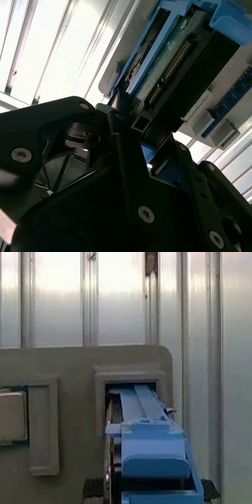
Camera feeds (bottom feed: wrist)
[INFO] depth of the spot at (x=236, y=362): 29.7 cm
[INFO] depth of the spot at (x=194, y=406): 29.8 cm
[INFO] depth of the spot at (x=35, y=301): 28.7 cm
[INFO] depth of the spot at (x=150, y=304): 29.5 cm
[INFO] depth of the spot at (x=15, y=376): 28.1 cm
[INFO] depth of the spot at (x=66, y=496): 29.0 cm
